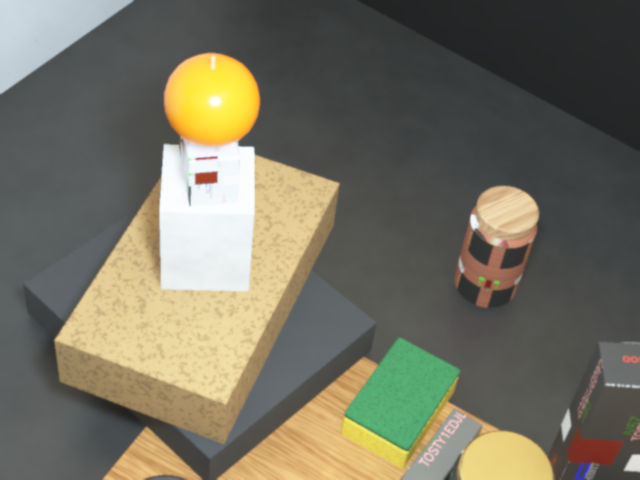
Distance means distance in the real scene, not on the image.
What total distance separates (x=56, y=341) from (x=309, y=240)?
23.5 centimetres

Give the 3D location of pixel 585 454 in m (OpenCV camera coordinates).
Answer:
(0.215, 0.174, 1.003)

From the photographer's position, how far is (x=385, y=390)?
1.074 metres

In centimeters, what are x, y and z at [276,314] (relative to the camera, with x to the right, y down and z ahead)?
(-3.7, 6.3, 104.6)

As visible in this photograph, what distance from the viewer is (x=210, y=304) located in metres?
1.027

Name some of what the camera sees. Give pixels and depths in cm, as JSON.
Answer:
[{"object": "jar", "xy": [496, 246], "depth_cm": 111.5}, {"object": "sponge", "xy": [400, 402], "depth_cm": 106.7}]

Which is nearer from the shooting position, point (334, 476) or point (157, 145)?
point (334, 476)

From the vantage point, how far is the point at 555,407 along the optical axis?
1.123m

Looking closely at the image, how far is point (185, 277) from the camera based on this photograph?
3.351 feet

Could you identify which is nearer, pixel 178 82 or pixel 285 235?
pixel 178 82

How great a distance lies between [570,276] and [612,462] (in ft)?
0.846

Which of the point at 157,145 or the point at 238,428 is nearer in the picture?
the point at 238,428

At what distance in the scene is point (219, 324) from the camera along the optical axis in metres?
1.015

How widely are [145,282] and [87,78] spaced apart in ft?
1.278

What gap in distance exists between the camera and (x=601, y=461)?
1.010 m

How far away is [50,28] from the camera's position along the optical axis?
4.370 feet

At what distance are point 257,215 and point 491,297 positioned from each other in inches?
9.55

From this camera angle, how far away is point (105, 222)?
3.992ft
